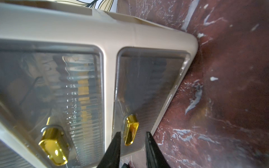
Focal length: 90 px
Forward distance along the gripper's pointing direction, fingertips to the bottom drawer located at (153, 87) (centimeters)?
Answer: 2.1 centimeters forward.
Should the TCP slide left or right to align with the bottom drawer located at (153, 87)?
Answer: It's right for the bottom drawer located at (153, 87).
